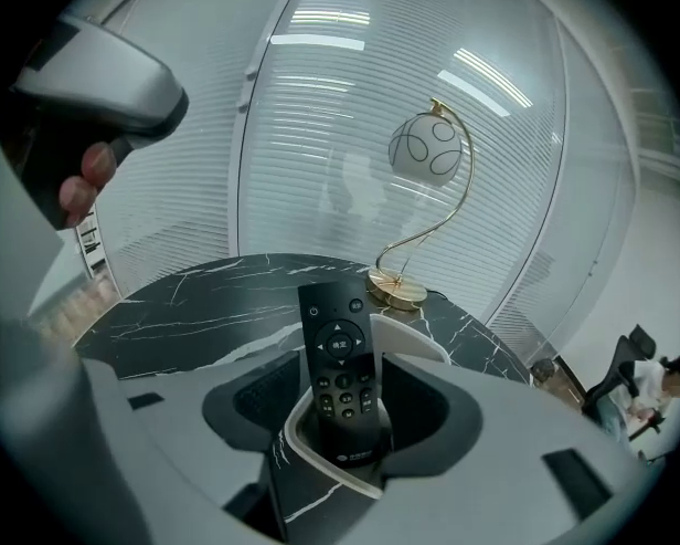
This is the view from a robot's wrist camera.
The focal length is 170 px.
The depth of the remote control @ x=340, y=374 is 9.7 centimetres.
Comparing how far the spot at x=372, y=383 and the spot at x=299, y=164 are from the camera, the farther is the spot at x=299, y=164.
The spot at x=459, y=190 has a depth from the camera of 38.6 centimetres.
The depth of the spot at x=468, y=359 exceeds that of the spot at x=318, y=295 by 13.0 centimetres.
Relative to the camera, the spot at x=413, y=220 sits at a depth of 44.0 centimetres.
